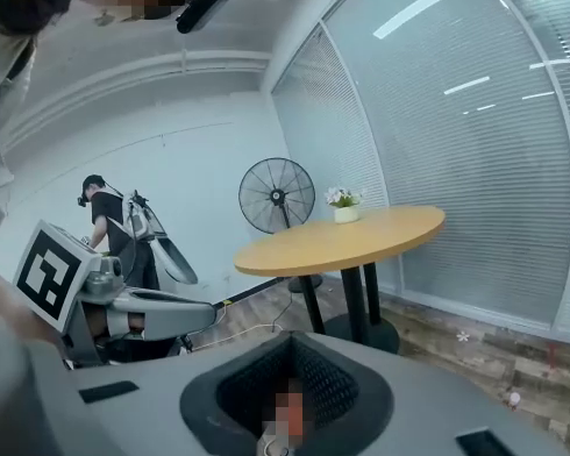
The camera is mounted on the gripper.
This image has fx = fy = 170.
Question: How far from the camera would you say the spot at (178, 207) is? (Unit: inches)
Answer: 68.9 in

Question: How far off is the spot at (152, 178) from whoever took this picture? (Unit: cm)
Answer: 164.3 cm

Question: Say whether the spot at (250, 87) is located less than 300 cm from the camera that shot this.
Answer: yep

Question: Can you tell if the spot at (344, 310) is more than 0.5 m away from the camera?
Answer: yep

